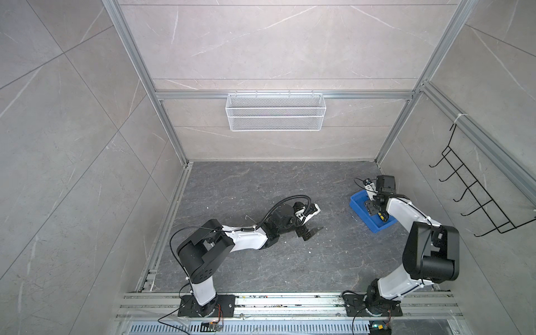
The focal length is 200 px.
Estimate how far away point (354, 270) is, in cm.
83.6
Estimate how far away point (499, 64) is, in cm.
61.3
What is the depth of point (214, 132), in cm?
111.8
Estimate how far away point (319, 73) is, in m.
0.880
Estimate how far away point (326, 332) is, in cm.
70.1
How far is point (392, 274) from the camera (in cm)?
59.0
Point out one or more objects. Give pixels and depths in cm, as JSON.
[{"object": "white wire mesh basket", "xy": [242, 115], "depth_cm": 95.9}, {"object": "black wire hook rack", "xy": [503, 223], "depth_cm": 58.9}]
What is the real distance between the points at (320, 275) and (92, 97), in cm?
101.2
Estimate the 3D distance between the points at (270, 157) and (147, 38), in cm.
78.5
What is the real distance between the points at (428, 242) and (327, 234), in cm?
46.2
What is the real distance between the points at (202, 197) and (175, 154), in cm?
32.6
